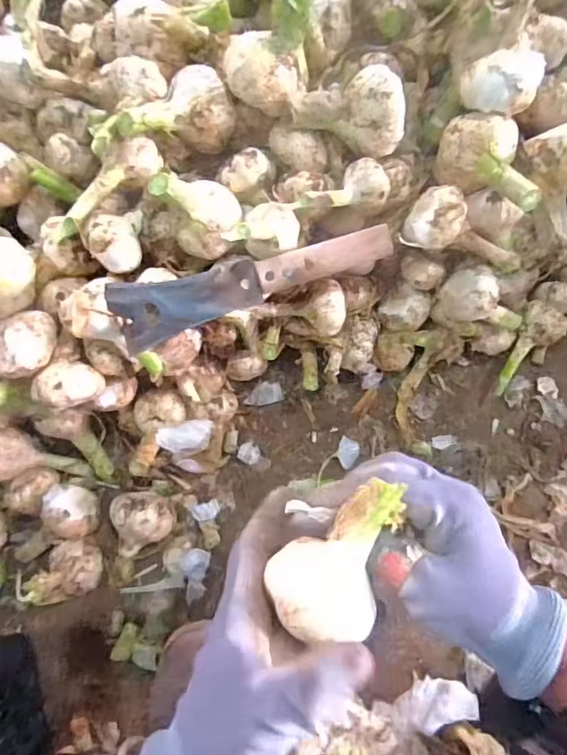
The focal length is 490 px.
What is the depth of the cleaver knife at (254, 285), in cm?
39.6
